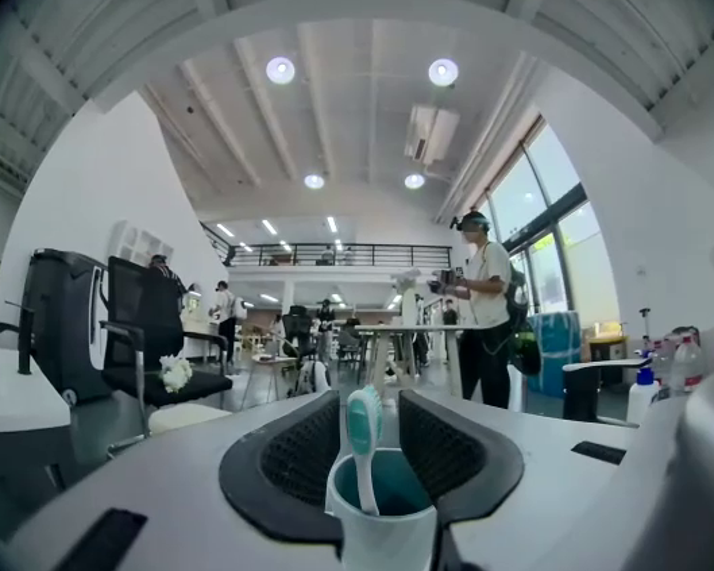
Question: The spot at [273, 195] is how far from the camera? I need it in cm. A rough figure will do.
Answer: 592 centimeters.

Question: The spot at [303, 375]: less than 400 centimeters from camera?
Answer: Yes.

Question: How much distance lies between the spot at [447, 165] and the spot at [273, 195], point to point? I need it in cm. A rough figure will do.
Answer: 517 centimeters.

